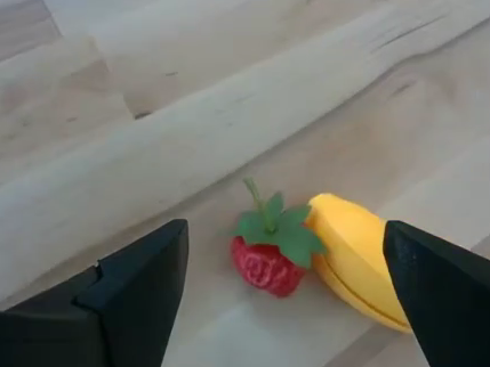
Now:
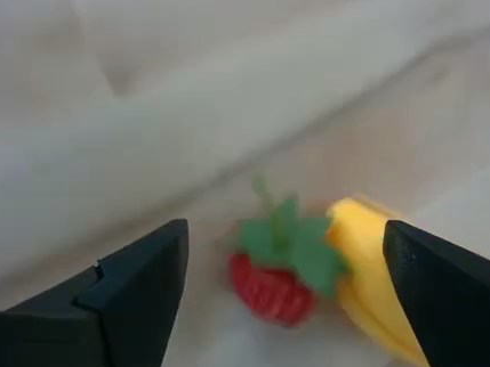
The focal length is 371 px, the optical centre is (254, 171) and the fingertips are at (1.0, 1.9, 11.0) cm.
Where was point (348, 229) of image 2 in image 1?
[325, 216]
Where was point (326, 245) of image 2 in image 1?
[306, 228]
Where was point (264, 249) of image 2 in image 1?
[256, 234]
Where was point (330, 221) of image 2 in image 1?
[310, 209]
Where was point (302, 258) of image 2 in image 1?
[287, 240]
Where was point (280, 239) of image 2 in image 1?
[268, 227]
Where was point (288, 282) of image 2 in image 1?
[277, 259]
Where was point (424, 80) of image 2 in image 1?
[393, 91]
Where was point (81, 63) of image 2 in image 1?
[107, 95]
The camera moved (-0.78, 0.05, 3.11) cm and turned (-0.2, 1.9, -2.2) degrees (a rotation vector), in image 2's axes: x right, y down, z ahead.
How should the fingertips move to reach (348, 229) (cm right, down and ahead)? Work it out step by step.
In image 1: (325, 216)
Lens distortion: small
With the camera's turn undone = (325, 216) rotated by (0.2, -1.9, 2.2) degrees = (311, 217)
Disparity in x = 311 - 348 = -37 px
Pixels from centre = 311 - 254 = 57 px
Depth = (focal length × move right - pixels from centre × move ahead) / disparity = (371 × (-0.78) - 57 × 3.11) / (-37) = (-289.38 - 177.27) / (-37) = -466.65 / (-37) = 12.6 cm
Right of the camera = (x - centre x) × depth / focal length = (348 - 254) × 12.6 / 371 = 3.2 cm
Down from the camera = (y - centre y) × depth / focal length = (229 - 171) × 12.6 / 371 = 2.0 cm
Offset = (right, down, depth) - fingertips = (3.2, 2.0, 12.6) - (1.0, 1.9, 11.0) = (2.2, 0.1, 1.6) cm
Between the fingers? no
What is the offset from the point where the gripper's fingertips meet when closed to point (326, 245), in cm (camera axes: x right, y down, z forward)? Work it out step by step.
In image 1: (306, 228)
Lens distortion: small
With the camera's turn undone = (306, 228) rotated by (0.2, -1.9, 2.2) degrees = (291, 228)
Disparity in x = 291 - 326 = -35 px
Pixels from centre = 291 - 254 = 37 px
Depth = (focal length × move right - pixels from centre × move ahead) / disparity = (371 × (-0.78) - 37 × 3.11) / (-35) = (-289.38 - 115.07) / (-35) = -404.45 / (-35) = 11.6 cm
Right of the camera = (x - centre x) × depth / focal length = (326 - 254) × 11.6 / 371 = 2.3 cm
Down from the camera = (y - centre y) × depth / focal length = (245 - 171) × 11.6 / 371 = 2.3 cm
Offset = (right, down, depth) - fingertips = (2.3, 2.3, 11.6) - (1.0, 1.9, 11.0) = (1.3, 0.4, 0.6) cm
Between the fingers? yes
